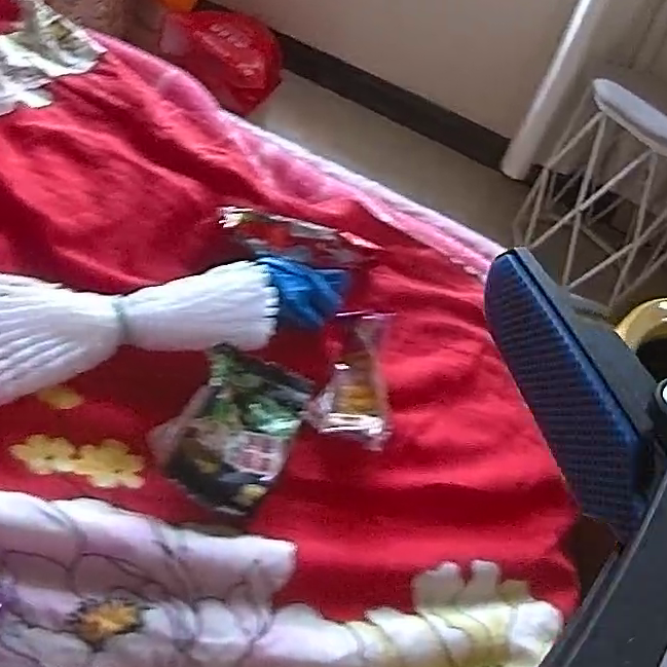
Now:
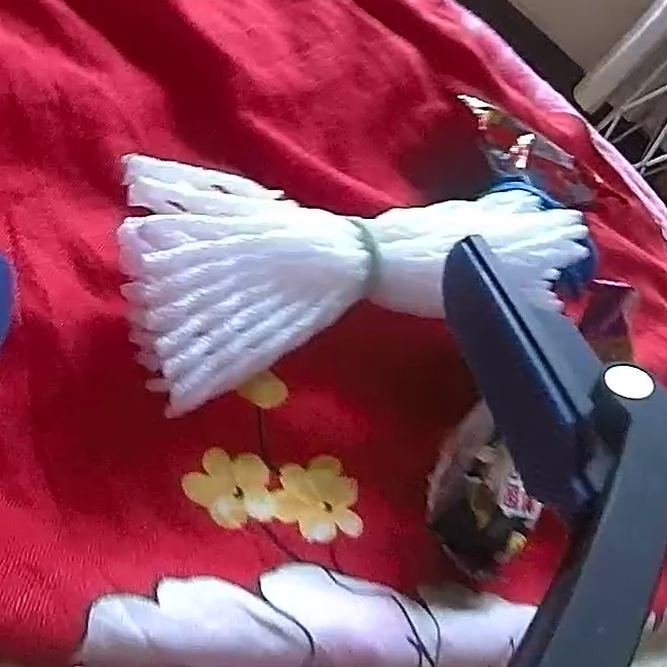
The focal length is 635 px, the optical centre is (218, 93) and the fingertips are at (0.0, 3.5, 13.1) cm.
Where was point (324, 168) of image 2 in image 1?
[112, 273]
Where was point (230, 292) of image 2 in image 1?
[20, 336]
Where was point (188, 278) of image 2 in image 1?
out of view
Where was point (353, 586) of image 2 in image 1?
[126, 512]
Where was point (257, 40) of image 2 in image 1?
[66, 200]
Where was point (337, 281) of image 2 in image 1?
[96, 330]
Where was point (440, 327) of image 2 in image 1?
[196, 357]
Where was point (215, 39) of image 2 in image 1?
[33, 205]
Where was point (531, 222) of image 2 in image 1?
[227, 280]
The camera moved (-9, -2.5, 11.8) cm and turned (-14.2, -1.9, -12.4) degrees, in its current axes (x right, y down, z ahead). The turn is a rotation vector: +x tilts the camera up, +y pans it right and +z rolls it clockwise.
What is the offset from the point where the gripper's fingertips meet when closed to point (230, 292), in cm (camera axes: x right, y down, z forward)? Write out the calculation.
In image 1: (20, 336)
Lens distortion: too large to triangulate
Depth by eye: about 13.9 cm
Right of the camera = (x - centre x) * depth / focal length = (230 - 218) * 13.9 / 635 = 0.3 cm
Down from the camera = (y - centre y) * depth / focal length = (292 - 93) * 13.9 / 635 = 4.4 cm
From the fingertips = (right, down, depth) - fingertips = (0.3, 4.4, 13.9) - (0.0, 3.5, 13.1) = (0.3, 0.9, 0.8) cm
Would closing now pinch that exact spot? maybe
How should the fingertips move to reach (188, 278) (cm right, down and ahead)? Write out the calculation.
In image 1: out of view, so can't triangulate
Depth by eye: about 13.4 cm
Right of the camera = (x - centre x) * depth / focal length = (188 - 218) * 13.4 / 635 = -0.6 cm
Down from the camera = (y - centre y) * depth / focal length = (278 - 93) * 13.4 / 635 = 3.9 cm
From the fingertips = (right, down, depth) - fingertips = (-0.6, 3.9, 13.4) - (0.0, 3.5, 13.1) = (-0.6, 0.4, 0.3) cm
Would closing now pinch that exact spot? yes
